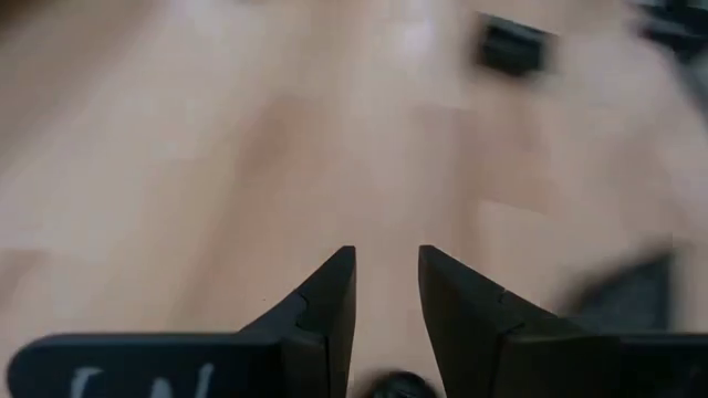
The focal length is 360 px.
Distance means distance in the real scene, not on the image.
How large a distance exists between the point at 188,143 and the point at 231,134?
2.5 centimetres

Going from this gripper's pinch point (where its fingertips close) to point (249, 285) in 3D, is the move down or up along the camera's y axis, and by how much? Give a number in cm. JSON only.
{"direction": "down", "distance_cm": 2.0}

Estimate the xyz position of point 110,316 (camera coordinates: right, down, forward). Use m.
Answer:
(-0.107, 0.049, 0.153)

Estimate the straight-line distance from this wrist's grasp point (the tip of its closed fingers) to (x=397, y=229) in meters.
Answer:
0.087

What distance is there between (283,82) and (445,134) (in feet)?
0.390

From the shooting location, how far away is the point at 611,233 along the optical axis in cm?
21.1

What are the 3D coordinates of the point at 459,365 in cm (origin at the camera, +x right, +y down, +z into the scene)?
(2.1, 3.4, 7.4)

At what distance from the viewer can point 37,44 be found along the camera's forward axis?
0.247 m

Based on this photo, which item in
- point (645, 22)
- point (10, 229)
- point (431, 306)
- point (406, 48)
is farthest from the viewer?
point (645, 22)

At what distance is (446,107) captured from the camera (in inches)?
10.20

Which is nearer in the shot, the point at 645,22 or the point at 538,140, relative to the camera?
the point at 538,140

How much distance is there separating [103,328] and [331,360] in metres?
0.136

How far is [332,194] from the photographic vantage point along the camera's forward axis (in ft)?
0.667

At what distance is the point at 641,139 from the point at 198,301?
31.7 centimetres

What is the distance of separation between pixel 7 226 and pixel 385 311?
0.610 ft

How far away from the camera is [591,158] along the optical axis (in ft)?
0.810

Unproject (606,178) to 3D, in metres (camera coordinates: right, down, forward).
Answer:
(0.167, -0.016, 0.238)

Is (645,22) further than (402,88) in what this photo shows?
Yes

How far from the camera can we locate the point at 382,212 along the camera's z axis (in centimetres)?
20.0

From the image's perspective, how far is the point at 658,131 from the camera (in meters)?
0.275

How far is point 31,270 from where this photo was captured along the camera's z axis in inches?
6.32

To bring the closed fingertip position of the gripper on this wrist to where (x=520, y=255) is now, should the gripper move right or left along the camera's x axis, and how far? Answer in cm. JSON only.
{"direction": "right", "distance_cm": 7.9}

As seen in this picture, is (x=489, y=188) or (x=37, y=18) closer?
(x=489, y=188)

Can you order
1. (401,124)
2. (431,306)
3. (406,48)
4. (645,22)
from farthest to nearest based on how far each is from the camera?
(645,22) > (406,48) > (401,124) > (431,306)

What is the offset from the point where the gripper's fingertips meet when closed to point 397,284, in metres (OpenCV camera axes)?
(0.010, 0.021, 0.068)

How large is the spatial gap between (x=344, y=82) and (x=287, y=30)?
77 millimetres

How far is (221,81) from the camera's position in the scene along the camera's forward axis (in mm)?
247
